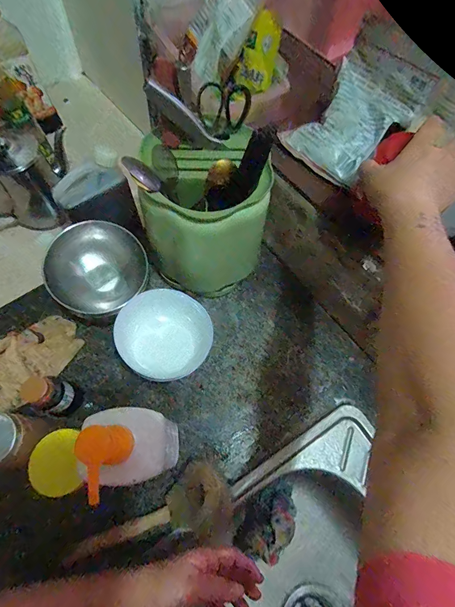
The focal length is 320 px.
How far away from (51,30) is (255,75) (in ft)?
2.067

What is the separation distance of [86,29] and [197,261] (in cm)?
76.5

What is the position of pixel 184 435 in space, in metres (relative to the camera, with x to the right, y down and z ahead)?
(-0.067, 0.204, 0.499)

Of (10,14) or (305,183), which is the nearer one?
(305,183)

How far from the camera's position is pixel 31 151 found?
576 millimetres

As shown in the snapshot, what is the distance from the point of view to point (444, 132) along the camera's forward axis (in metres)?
0.367

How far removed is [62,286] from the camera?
517mm

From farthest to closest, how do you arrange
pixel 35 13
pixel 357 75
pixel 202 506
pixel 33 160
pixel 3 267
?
pixel 35 13 > pixel 3 267 > pixel 33 160 > pixel 357 75 > pixel 202 506

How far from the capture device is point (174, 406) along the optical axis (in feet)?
1.697

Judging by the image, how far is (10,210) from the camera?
62.7 centimetres

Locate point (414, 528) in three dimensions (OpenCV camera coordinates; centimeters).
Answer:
(9.5, 11.5, 16.4)

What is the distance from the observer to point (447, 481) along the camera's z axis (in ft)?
0.560

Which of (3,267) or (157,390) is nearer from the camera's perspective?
(157,390)

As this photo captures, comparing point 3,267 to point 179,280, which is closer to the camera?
point 179,280

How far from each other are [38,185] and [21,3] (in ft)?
1.569

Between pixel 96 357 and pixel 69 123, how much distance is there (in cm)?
69.9

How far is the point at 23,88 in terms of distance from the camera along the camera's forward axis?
69.6 centimetres

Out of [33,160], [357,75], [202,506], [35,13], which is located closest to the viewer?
[202,506]

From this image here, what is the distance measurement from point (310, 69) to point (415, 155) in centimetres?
29.2

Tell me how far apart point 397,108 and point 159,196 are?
0.380 metres

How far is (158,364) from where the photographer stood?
48.4cm

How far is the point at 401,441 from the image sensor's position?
20.5 centimetres

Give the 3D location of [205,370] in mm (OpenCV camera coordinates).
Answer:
(-36, 112, 543)
